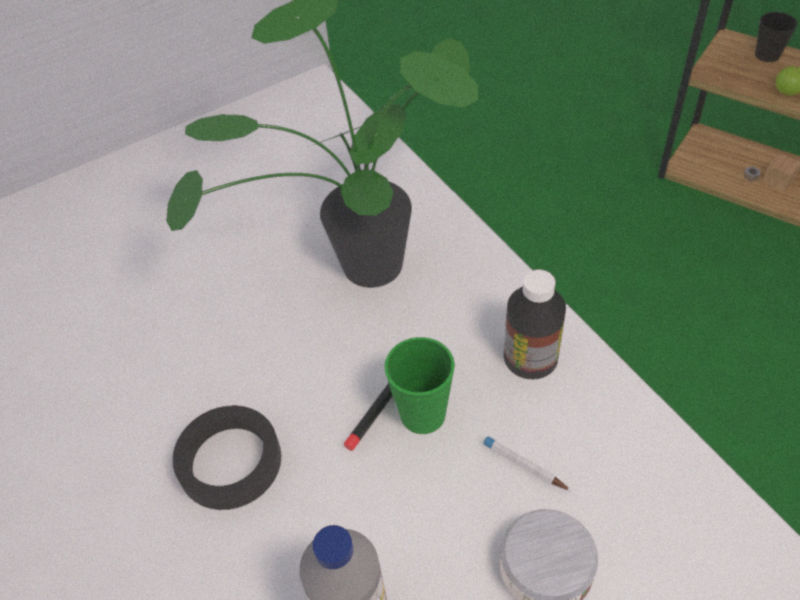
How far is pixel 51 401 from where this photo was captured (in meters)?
0.901

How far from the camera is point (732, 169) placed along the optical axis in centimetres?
198.5

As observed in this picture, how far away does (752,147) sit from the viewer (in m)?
2.029

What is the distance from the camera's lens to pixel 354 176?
0.871 m

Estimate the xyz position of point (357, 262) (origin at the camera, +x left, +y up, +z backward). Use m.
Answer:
(0.048, 0.042, -0.929)

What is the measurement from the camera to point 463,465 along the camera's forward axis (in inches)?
32.45

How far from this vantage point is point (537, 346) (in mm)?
835

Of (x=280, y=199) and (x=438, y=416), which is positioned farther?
(x=280, y=199)

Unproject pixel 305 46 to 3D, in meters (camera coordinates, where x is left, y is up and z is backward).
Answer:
(0.139, 0.373, -1.219)

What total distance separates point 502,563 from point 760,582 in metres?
0.231

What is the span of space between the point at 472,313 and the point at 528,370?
0.107 meters

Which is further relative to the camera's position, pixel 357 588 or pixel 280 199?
pixel 280 199

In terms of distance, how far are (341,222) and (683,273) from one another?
113.2 centimetres

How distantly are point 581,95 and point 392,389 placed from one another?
5.375 feet

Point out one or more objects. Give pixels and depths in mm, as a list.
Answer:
- cup [420, 374]: 849 mm
- can [548, 557]: 725 mm

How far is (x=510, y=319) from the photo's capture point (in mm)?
829

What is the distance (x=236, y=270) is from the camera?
1.005 meters

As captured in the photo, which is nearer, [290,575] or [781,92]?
[290,575]
